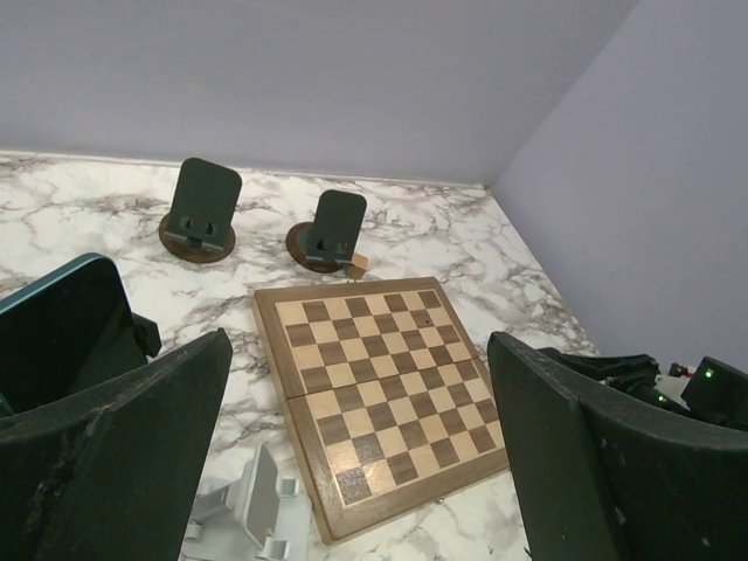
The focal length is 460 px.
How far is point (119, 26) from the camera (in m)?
0.50
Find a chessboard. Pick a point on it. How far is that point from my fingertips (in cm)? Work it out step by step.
Where the fingertips would meet: at (357, 343), depth: about 14.9 cm
Chessboard: at (382, 382), depth: about 54.7 cm
Ahead = object depth - fingertip depth = 54.7 - 14.9 = 39.8 cm
Right of the fingertips: about 1.3 cm
Down from the fingertips: about 9.7 cm
Straight-line distance = sqrt(ahead^2 + right^2 + down^2) = sqrt(39.8^2 + 1.3^2 + 9.7^2) = 41.0 cm
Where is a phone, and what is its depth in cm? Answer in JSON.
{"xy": [68, 339], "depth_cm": 21.9}
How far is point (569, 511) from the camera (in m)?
0.09
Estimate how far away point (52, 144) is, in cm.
57.2
